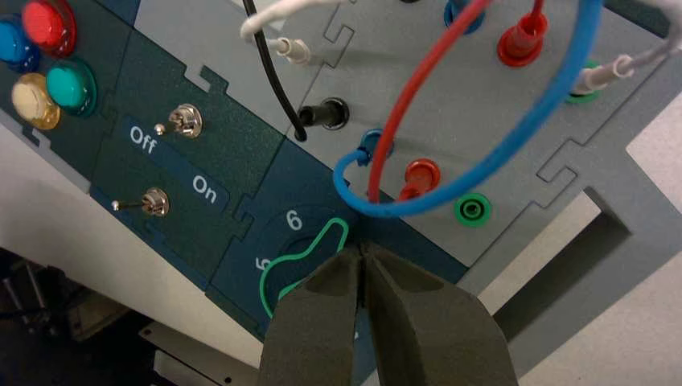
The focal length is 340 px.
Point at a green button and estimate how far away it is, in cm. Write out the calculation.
Pixel: (67, 90)
Edges: (66, 67), (66, 106)
Apparent span = 106 - 67 = 39 px
True span ≈ 2.1 cm
Distance from the camera = focal length * true span / apparent span = 340 * 2.1 / 39 = 18.3 cm
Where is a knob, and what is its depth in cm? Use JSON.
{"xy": [186, 120], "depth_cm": 16.8}
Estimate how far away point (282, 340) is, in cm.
7.0
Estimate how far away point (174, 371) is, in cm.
46.7
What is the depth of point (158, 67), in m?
0.172
